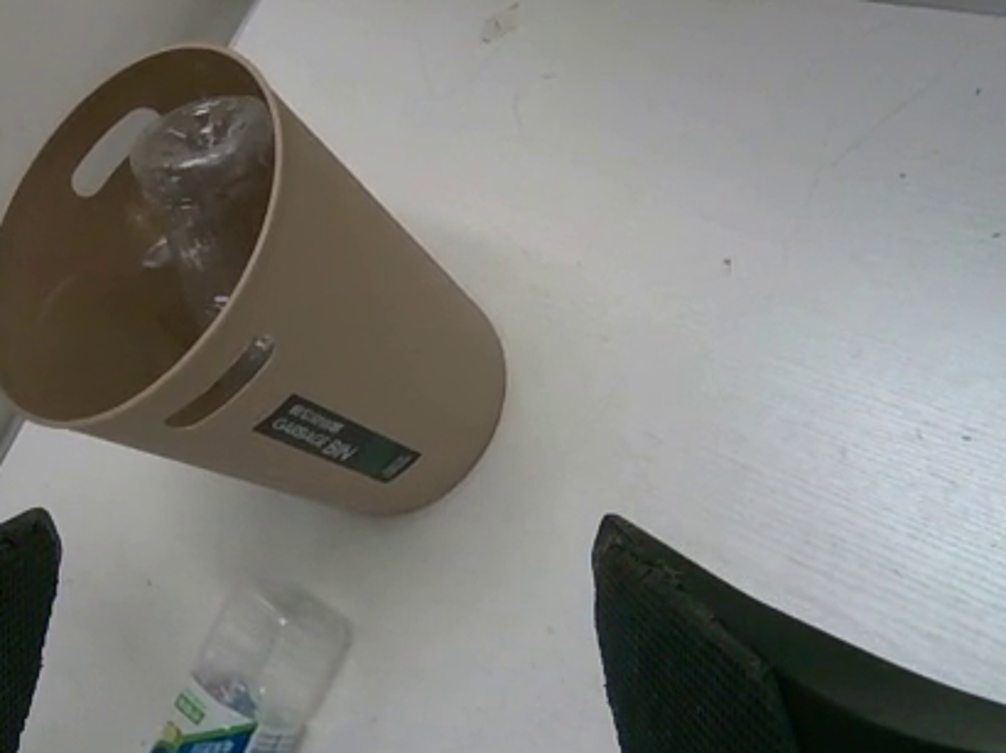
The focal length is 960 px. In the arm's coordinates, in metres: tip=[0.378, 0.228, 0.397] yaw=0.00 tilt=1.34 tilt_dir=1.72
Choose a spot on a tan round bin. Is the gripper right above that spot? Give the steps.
Tan round bin: at (371, 405)
Going straight down, the gripper lands at: (799, 736)
Offset right in the image ≈ -0.151 m
Offset up in the image ≈ 0.154 m
Image right, in the arm's axes = (cos(yaw), sin(yaw)) = (cos(0.00), sin(0.00)) = (1.000, 0.000)
Image up, in the arm's axes = (-sin(yaw), cos(yaw)) = (0.000, 1.000)
Move = offset right × image right + offset up × image up = -0.151 × (1.000, 0.000) + 0.154 × (0.000, 1.000) = (-0.151, 0.154) m
Target = tip + move = (0.378, 0.228) + (-0.151, 0.154) = (0.227, 0.382) m
Length of the move = √((-0.151)² + 0.154²) = 0.216 m
Lined up (within 0.02 m)? 0.216 ≥ 0.02, so no
